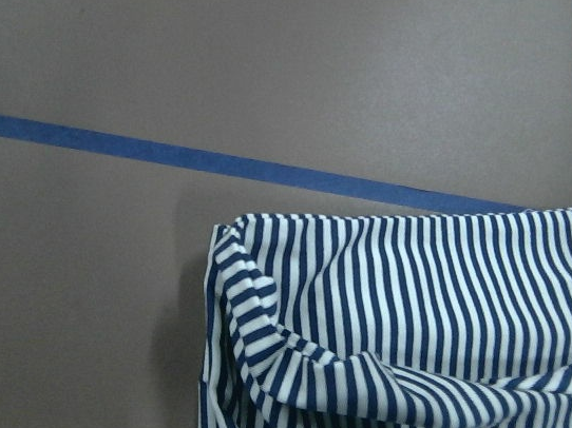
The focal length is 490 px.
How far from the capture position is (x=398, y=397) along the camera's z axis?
0.559ft

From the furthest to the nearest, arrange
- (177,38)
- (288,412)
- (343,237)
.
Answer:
(177,38) → (343,237) → (288,412)

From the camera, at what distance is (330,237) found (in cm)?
19.9

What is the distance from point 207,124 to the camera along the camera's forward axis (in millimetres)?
225

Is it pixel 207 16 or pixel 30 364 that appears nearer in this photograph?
pixel 30 364

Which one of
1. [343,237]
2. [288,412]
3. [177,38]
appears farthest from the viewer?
[177,38]

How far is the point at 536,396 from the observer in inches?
7.49

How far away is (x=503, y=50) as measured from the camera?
26.2cm

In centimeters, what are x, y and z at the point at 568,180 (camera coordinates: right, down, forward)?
(13.9, -1.6, 24.3)

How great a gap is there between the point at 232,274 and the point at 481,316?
4.12 inches

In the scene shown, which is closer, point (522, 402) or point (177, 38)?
point (522, 402)

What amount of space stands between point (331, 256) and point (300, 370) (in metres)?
0.049

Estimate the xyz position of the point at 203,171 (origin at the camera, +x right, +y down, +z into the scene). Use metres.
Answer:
(-0.037, -0.019, 0.217)

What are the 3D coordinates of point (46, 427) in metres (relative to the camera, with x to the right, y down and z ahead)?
(-0.089, 0.079, 0.180)

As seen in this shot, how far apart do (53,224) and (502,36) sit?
0.796 feet

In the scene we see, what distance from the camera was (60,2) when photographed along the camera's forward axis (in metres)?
0.232

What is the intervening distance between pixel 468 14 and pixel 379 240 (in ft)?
0.475

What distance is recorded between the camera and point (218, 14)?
0.798 ft

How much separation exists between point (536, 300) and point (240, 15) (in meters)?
0.192

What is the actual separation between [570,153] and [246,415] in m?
0.202

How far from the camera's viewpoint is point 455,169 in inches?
9.32

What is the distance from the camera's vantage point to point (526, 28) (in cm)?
26.8

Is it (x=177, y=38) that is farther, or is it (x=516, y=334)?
(x=177, y=38)
